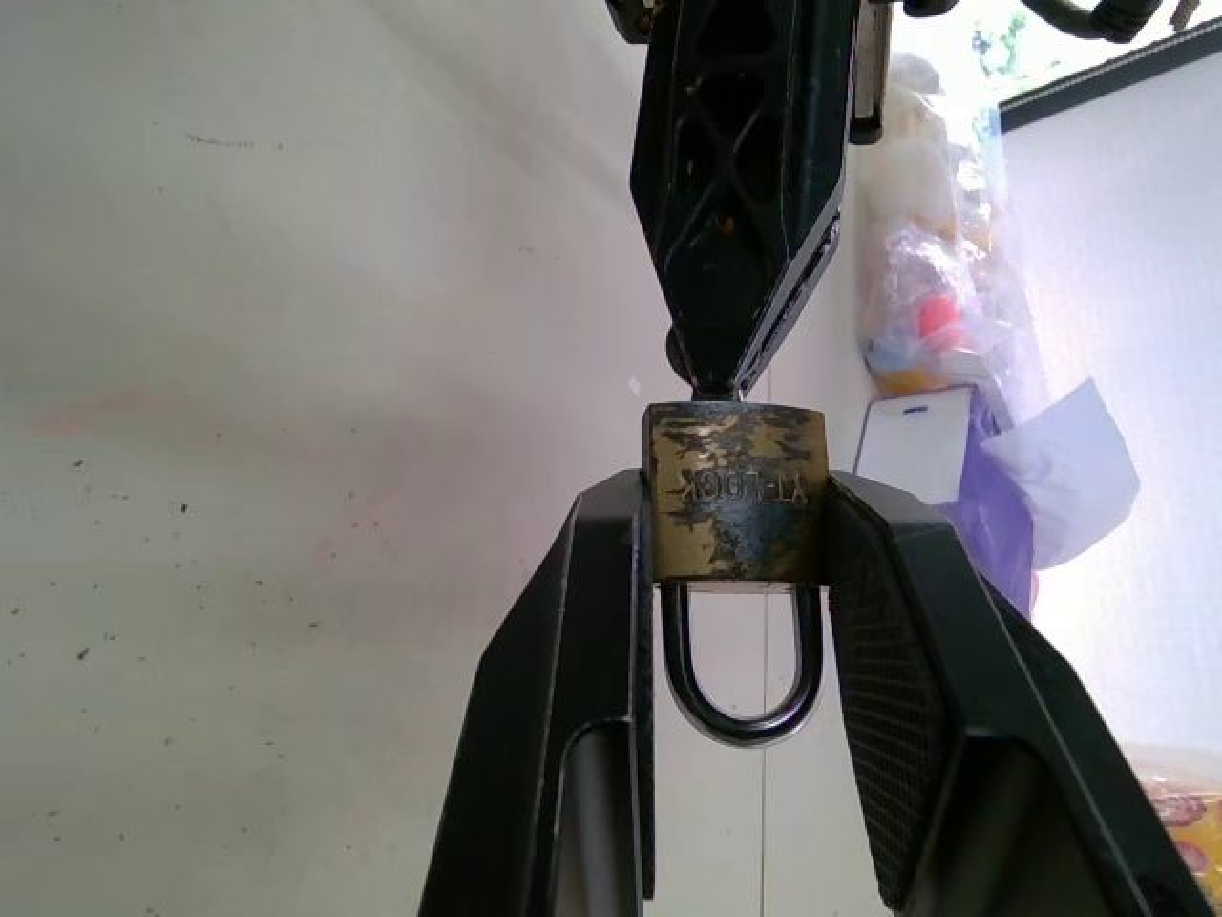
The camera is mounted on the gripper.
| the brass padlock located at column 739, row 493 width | 2.3 cm |
